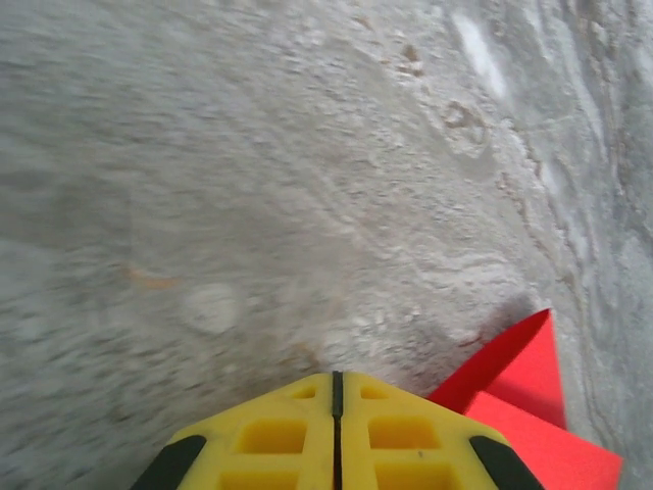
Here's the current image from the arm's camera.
**Camera-wise, the spot at pixel (142, 233) or the spot at pixel (385, 37), which is closer?**
the spot at pixel (142, 233)

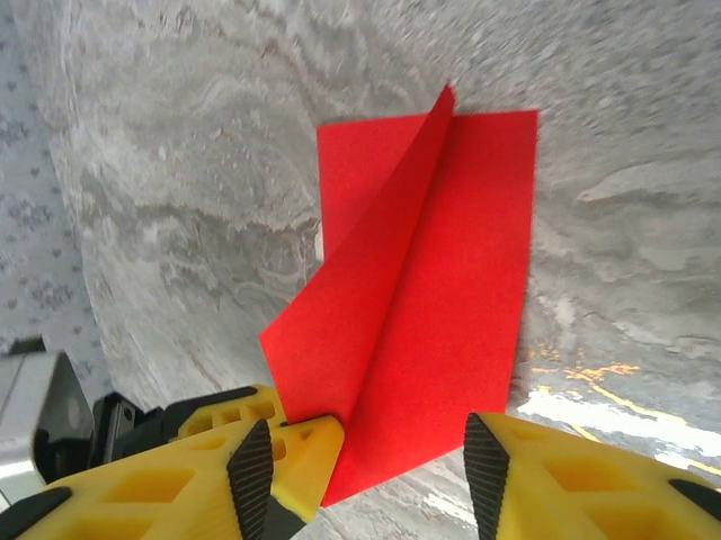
**Camera-wise, the spot at pixel (42, 366) or the spot at pixel (130, 476), which is closer?**
the spot at pixel (130, 476)

